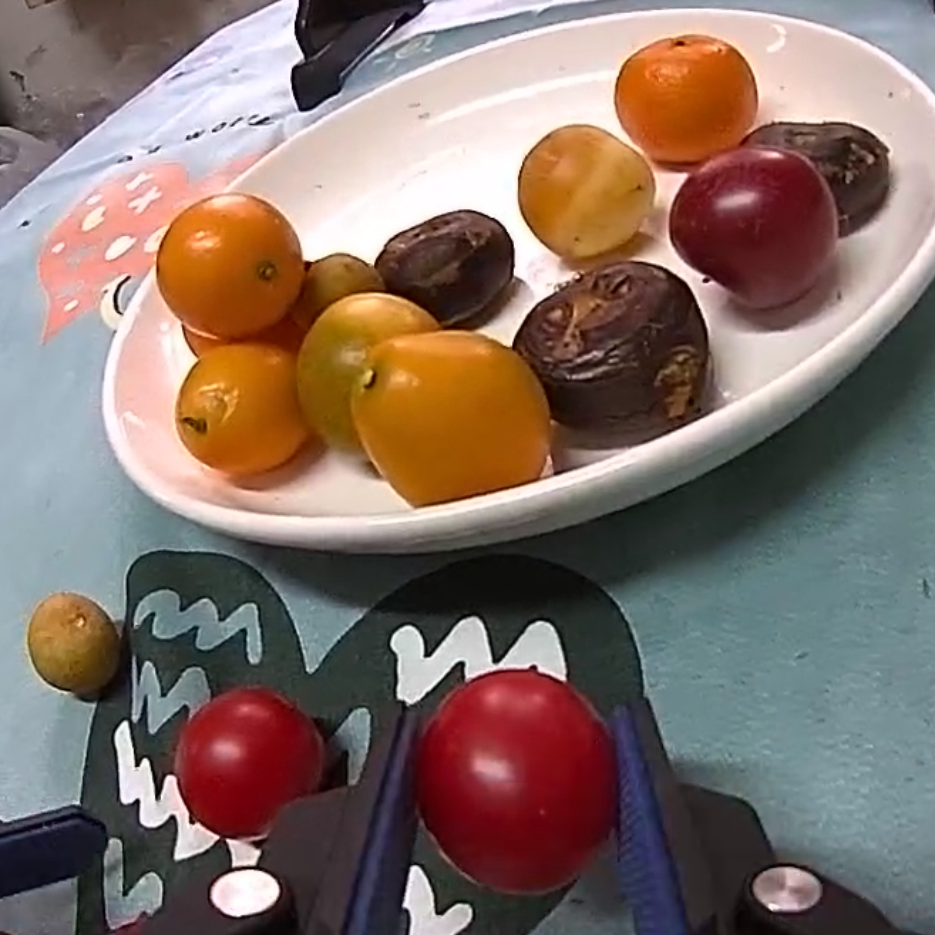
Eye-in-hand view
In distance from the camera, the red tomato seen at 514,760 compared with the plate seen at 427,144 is closer.
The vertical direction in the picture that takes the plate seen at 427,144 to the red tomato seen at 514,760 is down.
